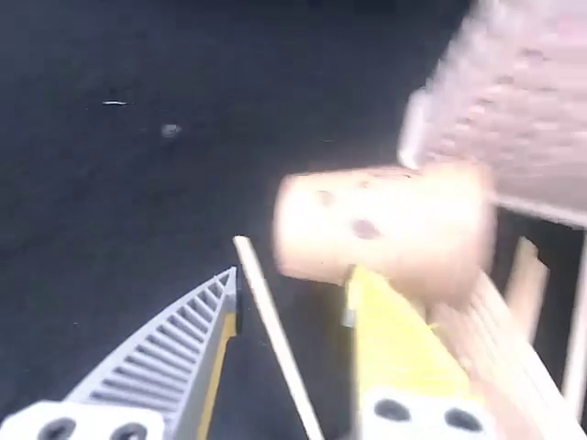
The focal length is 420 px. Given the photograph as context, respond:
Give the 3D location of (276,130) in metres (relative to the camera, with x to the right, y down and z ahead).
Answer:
(-0.004, -0.052, 0.260)

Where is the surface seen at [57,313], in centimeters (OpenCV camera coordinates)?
(-12.0, 5.3, 22.4)

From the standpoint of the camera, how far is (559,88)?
0.163 meters

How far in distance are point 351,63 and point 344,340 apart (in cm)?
17.6

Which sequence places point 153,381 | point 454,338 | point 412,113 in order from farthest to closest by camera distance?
point 412,113 → point 454,338 → point 153,381

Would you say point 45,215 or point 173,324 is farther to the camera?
point 45,215

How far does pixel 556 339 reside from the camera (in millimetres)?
226

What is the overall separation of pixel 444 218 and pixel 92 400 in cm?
15.7

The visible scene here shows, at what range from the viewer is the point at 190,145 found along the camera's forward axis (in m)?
0.257

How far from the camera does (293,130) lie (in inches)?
10.25

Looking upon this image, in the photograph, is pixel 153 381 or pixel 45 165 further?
pixel 45 165

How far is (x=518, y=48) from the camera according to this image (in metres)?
0.154

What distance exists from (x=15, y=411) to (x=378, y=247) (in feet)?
0.647

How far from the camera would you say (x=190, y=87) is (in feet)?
0.885

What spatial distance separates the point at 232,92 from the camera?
269mm

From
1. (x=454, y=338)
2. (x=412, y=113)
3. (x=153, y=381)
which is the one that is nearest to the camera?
(x=153, y=381)

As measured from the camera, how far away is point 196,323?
0.101 m

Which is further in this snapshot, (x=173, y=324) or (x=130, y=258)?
(x=130, y=258)

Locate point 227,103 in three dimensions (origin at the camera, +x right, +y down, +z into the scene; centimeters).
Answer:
(-3.6, -7.1, 26.6)

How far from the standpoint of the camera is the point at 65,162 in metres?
0.252

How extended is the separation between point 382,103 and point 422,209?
102 millimetres

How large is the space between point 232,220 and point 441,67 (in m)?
0.170

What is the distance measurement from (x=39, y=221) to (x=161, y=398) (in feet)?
0.660
